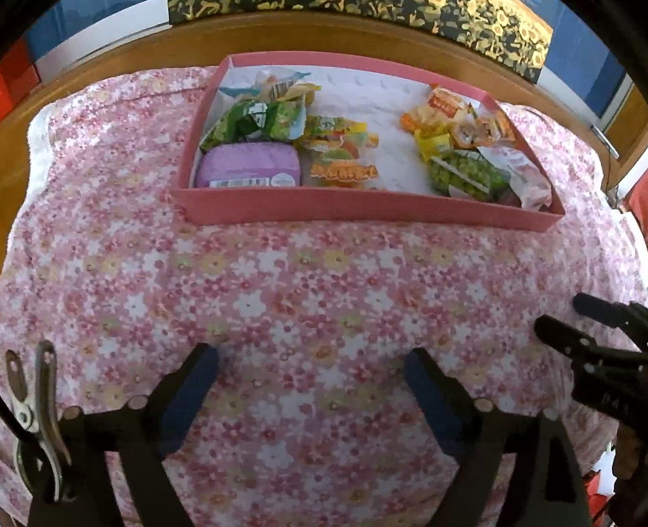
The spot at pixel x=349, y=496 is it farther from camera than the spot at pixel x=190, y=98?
no
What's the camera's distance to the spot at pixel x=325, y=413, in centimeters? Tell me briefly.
Looking through the camera, the spot at pixel x=325, y=413 is about 9.7 cm away.
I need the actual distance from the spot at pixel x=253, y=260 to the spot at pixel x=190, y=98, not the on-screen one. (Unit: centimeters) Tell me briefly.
The spot at pixel x=253, y=260 and the spot at pixel x=190, y=98 are 18.5 cm apart.
